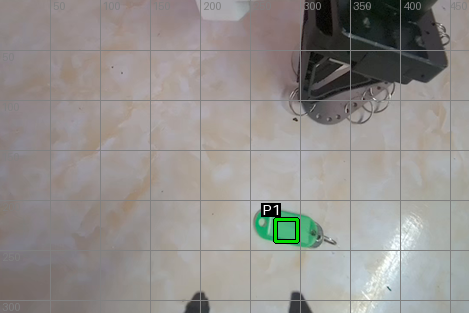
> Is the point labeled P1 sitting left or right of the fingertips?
Right.
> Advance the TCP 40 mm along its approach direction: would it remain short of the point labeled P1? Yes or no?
Yes.
